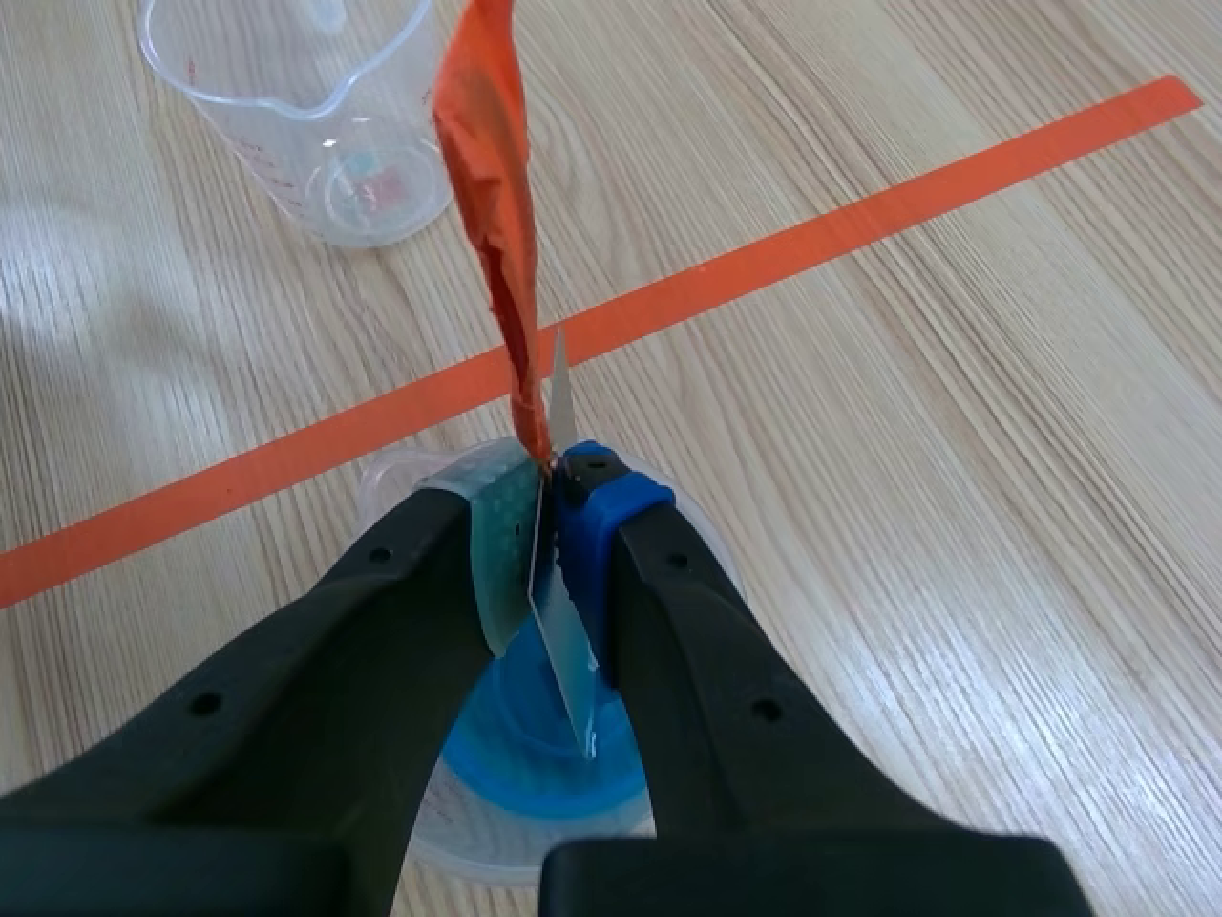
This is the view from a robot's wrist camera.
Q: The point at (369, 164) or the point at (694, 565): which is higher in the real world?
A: The point at (694, 565)
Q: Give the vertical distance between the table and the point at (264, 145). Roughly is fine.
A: 67 millimetres
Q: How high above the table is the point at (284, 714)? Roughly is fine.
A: 182 millimetres
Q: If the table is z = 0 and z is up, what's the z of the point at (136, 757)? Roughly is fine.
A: 189 millimetres
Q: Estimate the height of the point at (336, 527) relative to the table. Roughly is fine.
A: 0 millimetres
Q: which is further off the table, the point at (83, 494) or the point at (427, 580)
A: The point at (427, 580)
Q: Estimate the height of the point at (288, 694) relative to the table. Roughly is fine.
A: 181 millimetres
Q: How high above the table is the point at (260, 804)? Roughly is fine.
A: 183 millimetres
